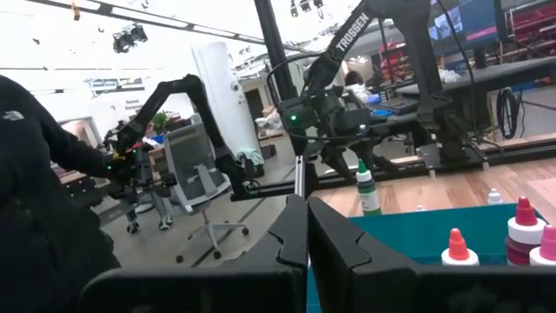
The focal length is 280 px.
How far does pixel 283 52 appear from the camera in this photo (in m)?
0.749

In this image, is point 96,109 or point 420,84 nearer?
point 420,84

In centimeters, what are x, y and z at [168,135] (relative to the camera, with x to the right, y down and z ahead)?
(-95.2, -20.3, 244.1)

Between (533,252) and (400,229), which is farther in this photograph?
(400,229)

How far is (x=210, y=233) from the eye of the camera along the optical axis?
2643mm

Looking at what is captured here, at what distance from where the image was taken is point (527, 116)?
123.98 inches

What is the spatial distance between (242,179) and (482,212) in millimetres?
674

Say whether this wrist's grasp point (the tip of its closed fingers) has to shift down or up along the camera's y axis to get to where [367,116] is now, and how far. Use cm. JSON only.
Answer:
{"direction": "up", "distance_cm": 9.9}

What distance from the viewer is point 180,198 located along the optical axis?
2371 millimetres

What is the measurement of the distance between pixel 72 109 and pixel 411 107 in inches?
182.42

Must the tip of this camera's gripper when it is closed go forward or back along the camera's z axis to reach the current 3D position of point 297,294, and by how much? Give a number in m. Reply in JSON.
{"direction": "back", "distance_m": 0.072}

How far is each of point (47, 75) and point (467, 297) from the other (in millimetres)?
5171

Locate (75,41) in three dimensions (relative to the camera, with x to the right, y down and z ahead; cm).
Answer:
(-292.4, -168.2, 401.0)

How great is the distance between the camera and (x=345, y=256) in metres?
0.063

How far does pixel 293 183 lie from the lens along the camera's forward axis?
86.2 cm

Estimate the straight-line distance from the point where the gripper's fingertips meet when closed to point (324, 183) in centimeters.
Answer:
70.1

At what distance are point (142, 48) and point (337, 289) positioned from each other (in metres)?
4.966

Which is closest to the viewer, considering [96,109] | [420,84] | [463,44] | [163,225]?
[420,84]

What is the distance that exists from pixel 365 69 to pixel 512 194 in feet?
12.441

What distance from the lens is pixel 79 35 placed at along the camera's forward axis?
13.192ft

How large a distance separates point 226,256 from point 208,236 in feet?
1.696

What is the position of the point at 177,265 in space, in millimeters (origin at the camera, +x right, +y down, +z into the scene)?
(-878, 926, 2436)

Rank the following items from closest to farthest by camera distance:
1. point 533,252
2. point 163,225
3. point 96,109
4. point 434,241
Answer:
point 533,252, point 434,241, point 163,225, point 96,109

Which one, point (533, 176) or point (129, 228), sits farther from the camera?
point (129, 228)

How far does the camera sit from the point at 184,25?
361.8 centimetres

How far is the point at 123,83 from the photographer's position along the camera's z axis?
4416 mm

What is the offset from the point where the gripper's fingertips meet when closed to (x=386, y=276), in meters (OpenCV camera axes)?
(0.006, 0.000, -0.065)
